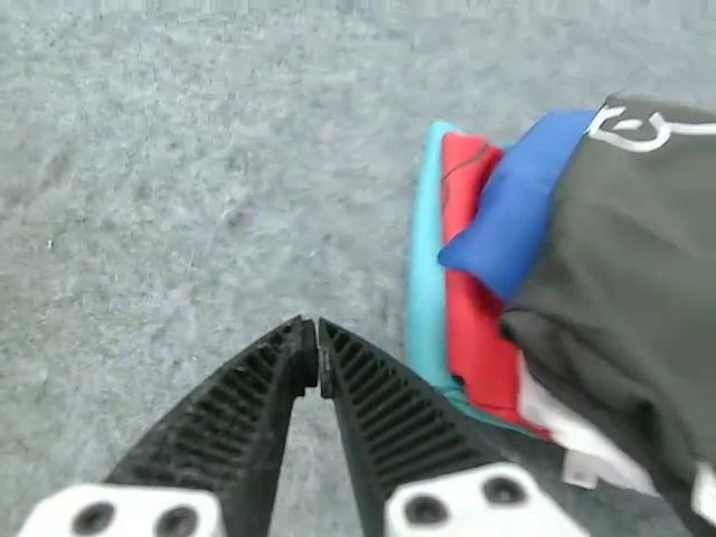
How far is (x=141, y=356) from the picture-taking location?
0.213m

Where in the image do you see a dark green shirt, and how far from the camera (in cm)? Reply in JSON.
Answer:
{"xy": [627, 258], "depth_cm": 16.4}

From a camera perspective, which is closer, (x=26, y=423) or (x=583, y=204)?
(x=583, y=204)

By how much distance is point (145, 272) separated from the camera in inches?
8.88

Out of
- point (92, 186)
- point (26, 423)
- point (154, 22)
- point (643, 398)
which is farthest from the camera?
point (154, 22)

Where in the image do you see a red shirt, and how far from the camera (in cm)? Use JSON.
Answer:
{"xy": [476, 324], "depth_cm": 20.4}

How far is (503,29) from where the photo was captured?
1.049ft

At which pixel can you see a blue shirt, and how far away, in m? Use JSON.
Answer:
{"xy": [520, 207], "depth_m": 0.196}

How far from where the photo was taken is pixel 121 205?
0.768 feet

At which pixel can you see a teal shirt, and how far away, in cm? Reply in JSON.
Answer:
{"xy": [423, 280], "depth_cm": 23.0}

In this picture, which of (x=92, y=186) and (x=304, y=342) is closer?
(x=304, y=342)

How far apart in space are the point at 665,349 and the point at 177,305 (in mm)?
184

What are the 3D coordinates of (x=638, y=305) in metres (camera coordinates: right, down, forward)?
(0.089, 0.014, 0.158)

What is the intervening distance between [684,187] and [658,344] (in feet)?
0.212

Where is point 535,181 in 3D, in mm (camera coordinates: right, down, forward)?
(73, -32, 203)

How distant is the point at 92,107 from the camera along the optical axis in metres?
0.249

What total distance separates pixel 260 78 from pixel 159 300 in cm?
12.9

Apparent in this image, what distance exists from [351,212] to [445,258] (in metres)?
0.067

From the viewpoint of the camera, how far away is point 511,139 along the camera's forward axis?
0.289 m

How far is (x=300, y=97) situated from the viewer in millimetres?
272

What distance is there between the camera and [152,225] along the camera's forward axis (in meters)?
0.234
